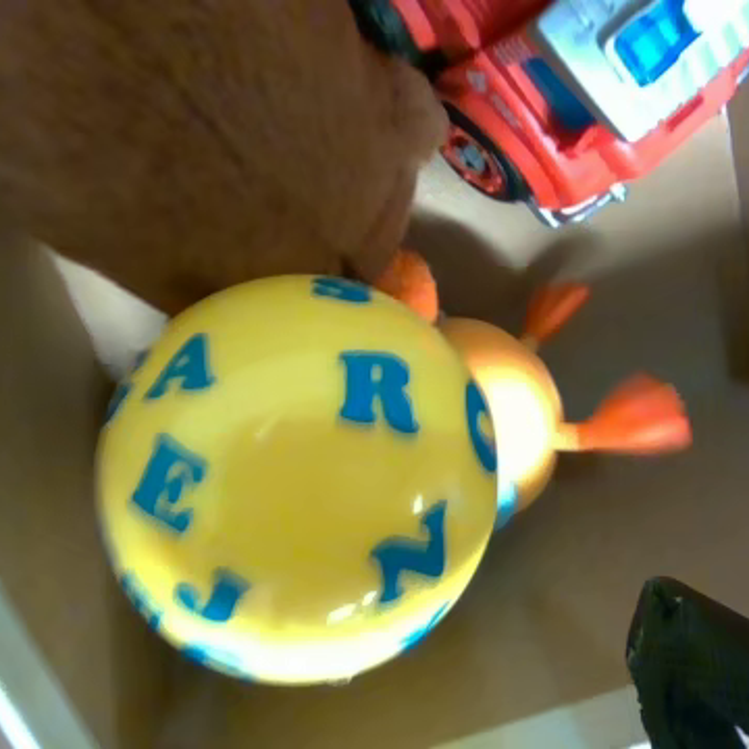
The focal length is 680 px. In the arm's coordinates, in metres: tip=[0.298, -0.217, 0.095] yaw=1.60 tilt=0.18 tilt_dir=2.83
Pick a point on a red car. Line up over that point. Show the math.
Red car: at (581, 82)
Going straight down, the gripper lands at: (290, 615)
Gap right in the picture ≈ 0.052 m
Gap up in the picture ≈ 0.076 m
Picture right, in the arm's axes = (cos(yaw), sin(yaw)) = (cos(1.60), sin(1.60)) = (-0.029, 1.000)
Picture up, in the arm's axes = (-sin(yaw), cos(yaw)) = (-1.000, -0.029)
Move = gap right · picture right + gap up · picture up = 0.052 · (-0.029, 1.000) + 0.076 · (-1.000, -0.029) = (-0.078, 0.050) m
Target = tip + move = (0.298, -0.217) + (-0.078, 0.050) = (0.220, -0.167) m
Distance to move = √((-0.078)² + 0.050²) = 0.093 m
Lined up before moving (within 0.02 m)? 0.093 ≥ 0.02, so no
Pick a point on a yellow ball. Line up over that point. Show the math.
Yellow ball: at (300, 458)
Going straight down, the gripper lands at: (290, 615)
Gap right in the picture ≈ 0.001 m
Gap up in the picture ≈ 0.024 m
Picture right, in the arm's axes = (cos(yaw), sin(yaw)) = (cos(1.60), sin(1.60)) = (-0.029, 1.000)
Picture up, in the arm's axes = (-sin(yaw), cos(yaw)) = (-1.000, -0.029)
Move = gap right · picture right + gap up · picture up = 0.001 · (-0.029, 1.000) + 0.024 · (-1.000, -0.029) = (-0.024, 0.000) m
Target = tip + move = (0.298, -0.217) + (-0.024, 0.000) = (0.274, -0.217) m
Distance to move = √((-0.024)² + 0.000²) = 0.024 m
Lined up before moving (within 0.02 m)? 0.024 ≥ 0.02, so no
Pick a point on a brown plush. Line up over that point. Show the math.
Brown plush: at (198, 138)
Going straight down, the gripper lands at: (290, 615)
Gap right in the picture ≈ -0.013 m
Gap up in the picture ≈ 0.064 m
Picture right, in the arm's axes = (cos(yaw), sin(yaw)) = (cos(1.60), sin(1.60)) = (-0.029, 1.000)
Picture up, in the arm's axes = (-sin(yaw), cos(yaw)) = (-1.000, -0.029)
Move = gap right · picture right + gap up · picture up = -0.013 · (-0.029, 1.000) + 0.064 · (-1.000, -0.029) = (-0.064, -0.015) m
Target = tip + move = (0.298, -0.217) + (-0.064, -0.015) = (0.234, -0.232) m
Distance to move = √((-0.064)² + (-0.015)²) = 0.066 m
Lined up before moving (within 0.02 m)? 0.066 ≥ 0.02, so no
